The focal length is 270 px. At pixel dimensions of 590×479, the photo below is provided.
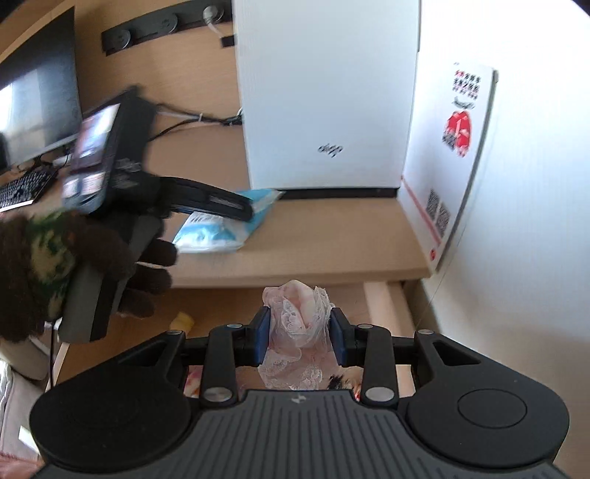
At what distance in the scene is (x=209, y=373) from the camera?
0.065 metres

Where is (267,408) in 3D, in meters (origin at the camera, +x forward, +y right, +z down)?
(0.053, -0.007, 0.034)

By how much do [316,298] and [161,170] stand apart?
0.534 m

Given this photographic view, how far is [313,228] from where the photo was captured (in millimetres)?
358

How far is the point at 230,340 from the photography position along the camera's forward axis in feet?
0.281

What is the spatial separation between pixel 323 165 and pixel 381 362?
0.324 meters

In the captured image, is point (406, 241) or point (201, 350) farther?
point (406, 241)

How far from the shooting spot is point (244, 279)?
0.300 metres

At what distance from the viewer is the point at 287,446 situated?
0.136 ft

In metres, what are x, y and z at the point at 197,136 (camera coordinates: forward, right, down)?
(0.673, -0.284, -0.320)

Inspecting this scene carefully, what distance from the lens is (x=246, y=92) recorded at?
292 millimetres

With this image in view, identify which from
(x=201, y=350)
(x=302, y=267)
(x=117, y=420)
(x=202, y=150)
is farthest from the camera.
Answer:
(x=202, y=150)

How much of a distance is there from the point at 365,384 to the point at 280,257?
0.861 ft

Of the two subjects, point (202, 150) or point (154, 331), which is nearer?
point (154, 331)

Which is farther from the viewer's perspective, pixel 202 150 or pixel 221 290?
pixel 202 150

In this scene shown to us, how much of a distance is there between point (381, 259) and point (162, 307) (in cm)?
33.5

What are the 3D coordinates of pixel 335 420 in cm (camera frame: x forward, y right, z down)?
(4.8, 0.7, 3.5)

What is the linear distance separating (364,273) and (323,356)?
0.606ft

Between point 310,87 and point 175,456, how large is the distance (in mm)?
350

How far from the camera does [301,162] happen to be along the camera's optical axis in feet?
1.164

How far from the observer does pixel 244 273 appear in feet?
0.990

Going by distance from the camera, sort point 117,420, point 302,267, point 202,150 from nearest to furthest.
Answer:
point 117,420
point 302,267
point 202,150

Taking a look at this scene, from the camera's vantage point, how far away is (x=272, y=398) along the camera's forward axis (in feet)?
0.185
